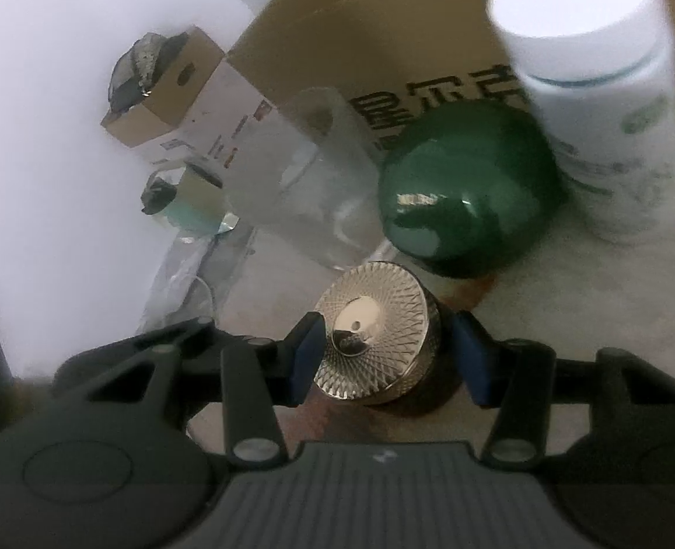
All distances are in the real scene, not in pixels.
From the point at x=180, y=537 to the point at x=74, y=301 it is 163.1 cm.
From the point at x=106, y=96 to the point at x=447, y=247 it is 157.9 cm.
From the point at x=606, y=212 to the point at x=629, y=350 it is 5.5 cm.
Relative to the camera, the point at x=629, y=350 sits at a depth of 13.6 cm.
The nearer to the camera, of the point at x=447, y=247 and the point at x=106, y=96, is the point at x=447, y=247.
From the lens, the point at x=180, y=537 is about 4.4 cm away.
